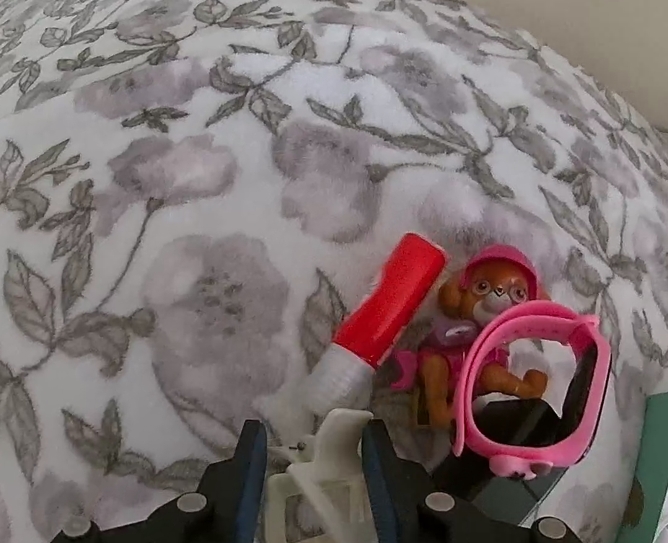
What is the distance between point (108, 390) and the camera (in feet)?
0.407

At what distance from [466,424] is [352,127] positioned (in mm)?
151

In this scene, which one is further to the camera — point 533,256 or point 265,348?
point 533,256

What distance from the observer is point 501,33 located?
0.887ft

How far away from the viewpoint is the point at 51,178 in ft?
0.514

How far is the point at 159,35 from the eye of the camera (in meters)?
0.213

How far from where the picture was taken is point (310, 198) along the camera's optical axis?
0.550 feet

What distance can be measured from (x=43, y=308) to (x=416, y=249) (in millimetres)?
159

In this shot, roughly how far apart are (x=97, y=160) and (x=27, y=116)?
0.235ft

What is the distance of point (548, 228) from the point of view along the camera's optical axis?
16.8 centimetres

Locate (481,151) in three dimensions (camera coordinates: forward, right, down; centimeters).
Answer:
(19.8, 8.3, -7.0)

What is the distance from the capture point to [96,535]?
0.054m

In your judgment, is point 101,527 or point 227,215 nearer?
point 101,527

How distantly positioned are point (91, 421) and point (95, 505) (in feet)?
0.112

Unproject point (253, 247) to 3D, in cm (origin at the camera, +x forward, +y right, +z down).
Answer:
(15.6, -3.3, -1.0)

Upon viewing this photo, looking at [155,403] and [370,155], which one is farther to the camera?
[370,155]

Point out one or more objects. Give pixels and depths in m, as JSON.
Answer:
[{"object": "red tube", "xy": [383, 318], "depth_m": 0.128}, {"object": "pup figurine", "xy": [483, 305], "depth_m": 0.133}, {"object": "pink smartwatch", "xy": [529, 392], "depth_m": 0.119}]

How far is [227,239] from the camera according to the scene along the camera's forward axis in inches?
6.12
